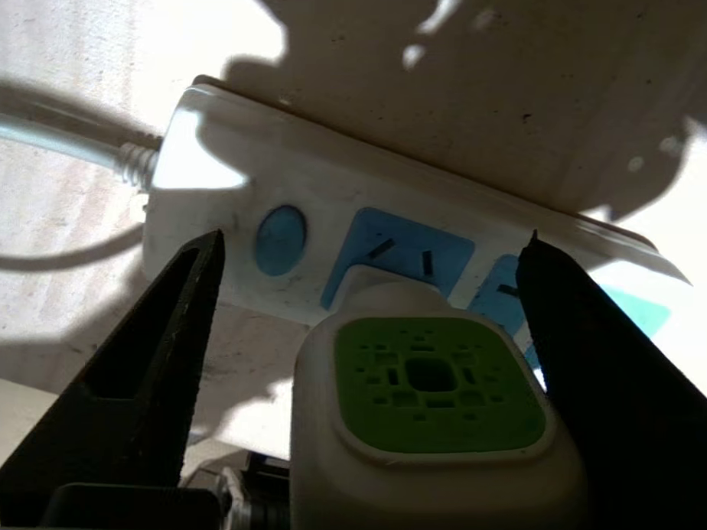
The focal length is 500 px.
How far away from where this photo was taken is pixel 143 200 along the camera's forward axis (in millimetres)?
155

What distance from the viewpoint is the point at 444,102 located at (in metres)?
0.150

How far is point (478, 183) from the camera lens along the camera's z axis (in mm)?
156

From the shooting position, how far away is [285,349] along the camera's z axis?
7.24 inches

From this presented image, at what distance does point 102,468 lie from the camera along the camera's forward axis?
65 mm

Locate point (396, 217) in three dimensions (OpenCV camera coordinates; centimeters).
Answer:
(1.2, -1.3, 14.1)

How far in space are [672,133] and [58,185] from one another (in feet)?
0.629

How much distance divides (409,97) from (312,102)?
2.9 cm

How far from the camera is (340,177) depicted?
13.5cm

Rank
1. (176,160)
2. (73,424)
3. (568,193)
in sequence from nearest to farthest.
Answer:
(73,424), (176,160), (568,193)

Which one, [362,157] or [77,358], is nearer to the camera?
[362,157]

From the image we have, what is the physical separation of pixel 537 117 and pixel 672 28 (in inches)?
1.69

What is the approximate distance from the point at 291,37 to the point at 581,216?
107 mm

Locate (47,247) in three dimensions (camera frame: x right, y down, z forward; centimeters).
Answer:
(-10.2, -0.6, 16.1)

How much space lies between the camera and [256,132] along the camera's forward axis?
131mm

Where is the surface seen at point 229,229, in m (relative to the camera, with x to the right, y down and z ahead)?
(-0.035, -0.010, 0.138)

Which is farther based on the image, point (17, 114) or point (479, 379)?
point (17, 114)

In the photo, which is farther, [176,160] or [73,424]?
[176,160]

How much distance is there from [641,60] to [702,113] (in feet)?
0.089

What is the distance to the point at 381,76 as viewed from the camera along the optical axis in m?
0.146

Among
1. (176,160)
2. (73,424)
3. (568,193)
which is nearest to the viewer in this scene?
(73,424)

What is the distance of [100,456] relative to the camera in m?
0.067

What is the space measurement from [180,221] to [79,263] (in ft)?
0.177
